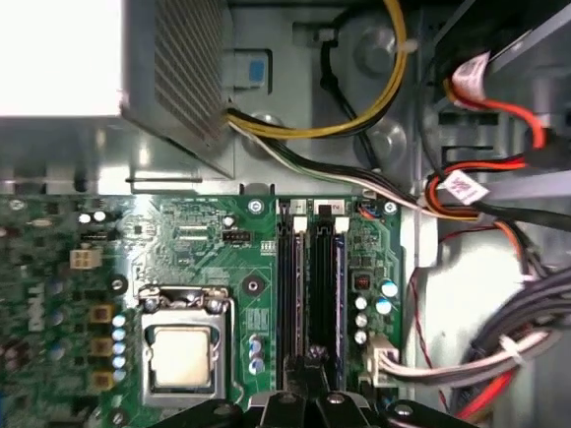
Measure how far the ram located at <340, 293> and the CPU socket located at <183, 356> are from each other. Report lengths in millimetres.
About 90 mm

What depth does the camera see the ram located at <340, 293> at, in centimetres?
About 20.0 cm

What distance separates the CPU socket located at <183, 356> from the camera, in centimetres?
About 20.6 cm

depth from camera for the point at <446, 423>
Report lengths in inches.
About 3.7 in

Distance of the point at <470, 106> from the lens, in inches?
About 6.2 in

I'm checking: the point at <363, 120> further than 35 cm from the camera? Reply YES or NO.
NO

